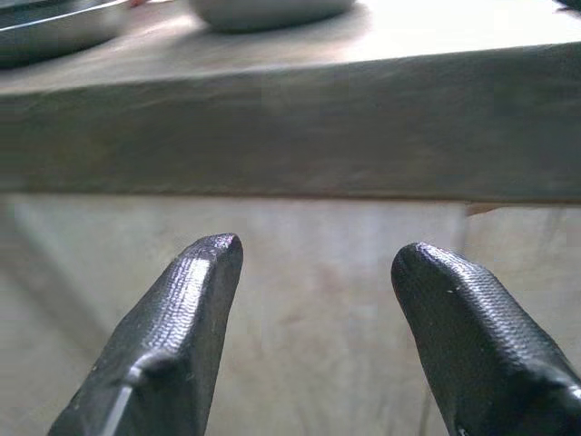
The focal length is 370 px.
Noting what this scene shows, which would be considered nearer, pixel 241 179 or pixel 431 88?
pixel 431 88

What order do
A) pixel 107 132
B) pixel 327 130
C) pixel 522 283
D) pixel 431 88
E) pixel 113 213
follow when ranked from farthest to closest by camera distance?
1. pixel 113 213
2. pixel 522 283
3. pixel 107 132
4. pixel 327 130
5. pixel 431 88

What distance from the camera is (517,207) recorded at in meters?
0.215

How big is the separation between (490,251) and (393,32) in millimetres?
154

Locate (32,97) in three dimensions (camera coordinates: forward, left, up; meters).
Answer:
(0.227, 0.159, 0.075)

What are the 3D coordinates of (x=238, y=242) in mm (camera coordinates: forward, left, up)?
(102, 15, -7)

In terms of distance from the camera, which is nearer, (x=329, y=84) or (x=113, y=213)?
(x=329, y=84)

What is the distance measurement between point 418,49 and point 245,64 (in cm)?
8.6

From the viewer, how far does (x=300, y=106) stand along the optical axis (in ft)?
0.625

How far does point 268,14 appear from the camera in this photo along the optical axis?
246 millimetres

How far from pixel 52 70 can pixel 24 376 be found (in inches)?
13.61

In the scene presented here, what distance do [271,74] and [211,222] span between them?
145 millimetres

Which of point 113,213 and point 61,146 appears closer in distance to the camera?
point 61,146

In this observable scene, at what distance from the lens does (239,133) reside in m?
0.210

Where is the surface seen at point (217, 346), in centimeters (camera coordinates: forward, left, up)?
(7.8, 1.5, -2.7)

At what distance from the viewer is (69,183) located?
27.2 cm

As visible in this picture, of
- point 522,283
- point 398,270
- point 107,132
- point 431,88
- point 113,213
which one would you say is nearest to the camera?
point 398,270

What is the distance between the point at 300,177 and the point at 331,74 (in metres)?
0.064

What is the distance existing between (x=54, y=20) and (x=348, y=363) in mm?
413

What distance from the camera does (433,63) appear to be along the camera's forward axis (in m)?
0.162

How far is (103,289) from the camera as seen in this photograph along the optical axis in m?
0.422

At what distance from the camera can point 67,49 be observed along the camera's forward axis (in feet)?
1.021

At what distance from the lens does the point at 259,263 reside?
32.0cm
